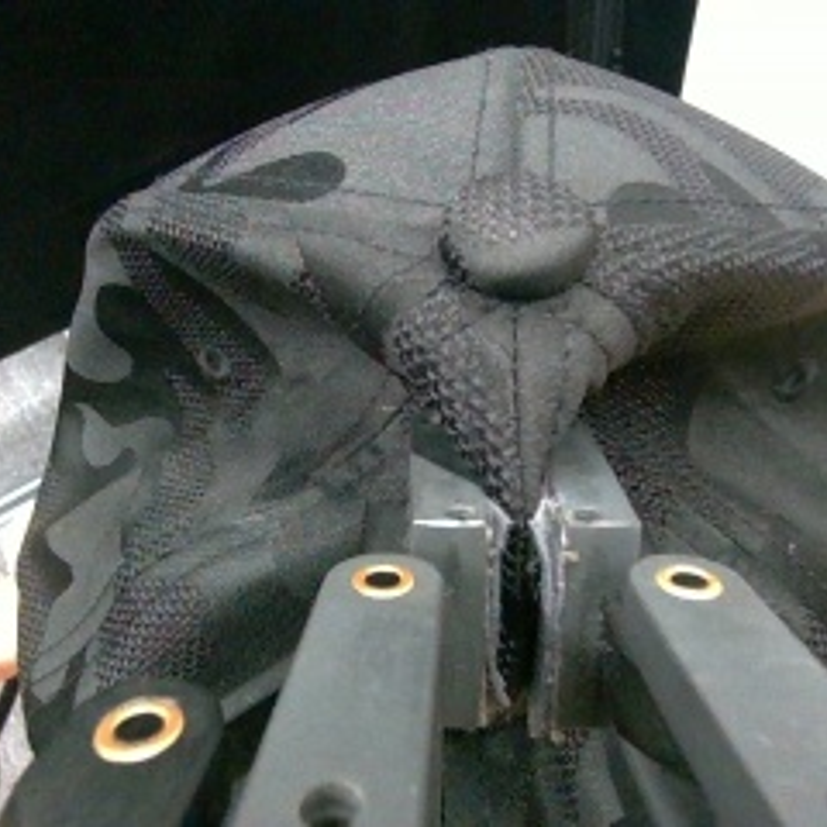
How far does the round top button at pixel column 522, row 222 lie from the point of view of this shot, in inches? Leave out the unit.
3.7
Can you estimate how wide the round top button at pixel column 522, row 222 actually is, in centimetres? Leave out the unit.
1.9
